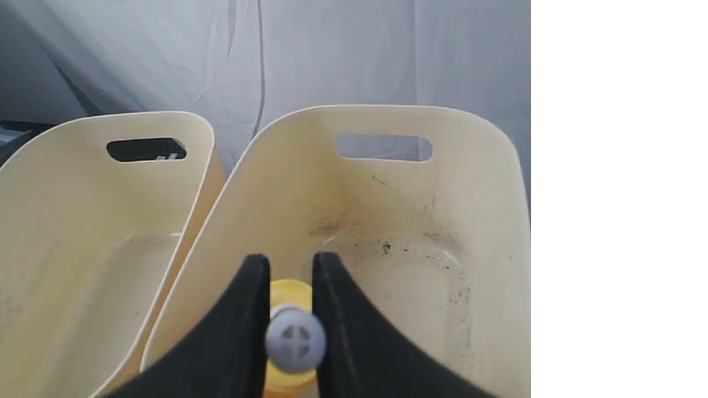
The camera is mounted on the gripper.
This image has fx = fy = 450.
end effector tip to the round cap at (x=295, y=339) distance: 3 cm
